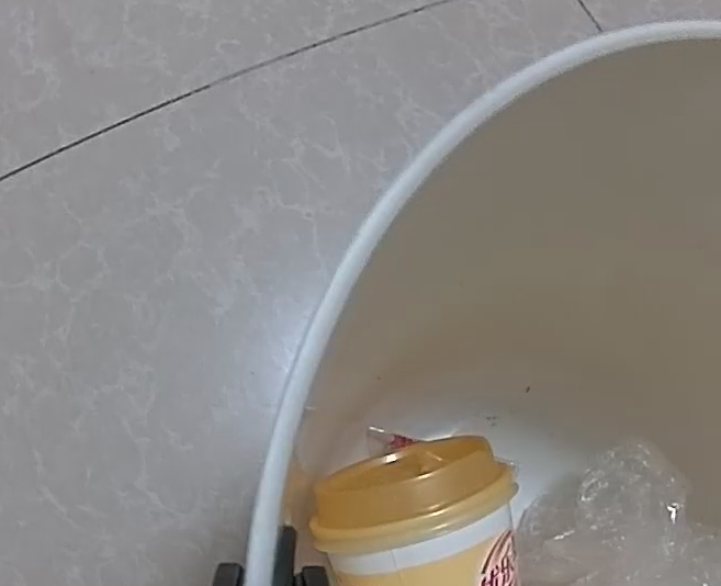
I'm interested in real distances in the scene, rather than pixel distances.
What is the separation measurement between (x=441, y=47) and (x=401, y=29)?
21 millimetres

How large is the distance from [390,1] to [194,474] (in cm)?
24.5

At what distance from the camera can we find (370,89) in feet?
1.221

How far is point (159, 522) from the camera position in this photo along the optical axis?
308 mm

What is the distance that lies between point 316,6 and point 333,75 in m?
0.043

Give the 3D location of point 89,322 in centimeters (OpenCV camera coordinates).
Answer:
(-11.2, 1.1, 32.7)

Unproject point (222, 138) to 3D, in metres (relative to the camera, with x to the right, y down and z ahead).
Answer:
(-0.060, -0.069, 0.356)

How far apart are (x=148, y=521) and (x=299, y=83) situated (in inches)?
8.04

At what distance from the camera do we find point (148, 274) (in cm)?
33.5

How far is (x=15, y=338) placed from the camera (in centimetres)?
32.1

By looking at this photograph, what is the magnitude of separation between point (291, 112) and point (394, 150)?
0.049 m

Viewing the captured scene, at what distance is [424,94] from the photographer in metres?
0.375

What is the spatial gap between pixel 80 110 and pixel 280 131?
93 mm

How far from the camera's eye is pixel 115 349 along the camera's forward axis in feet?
1.066

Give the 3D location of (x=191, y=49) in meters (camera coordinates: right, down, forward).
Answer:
(-0.077, -0.116, 0.371)

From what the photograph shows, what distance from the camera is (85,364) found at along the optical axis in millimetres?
322

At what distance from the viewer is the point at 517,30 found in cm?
39.5

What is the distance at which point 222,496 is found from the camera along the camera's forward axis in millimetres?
313
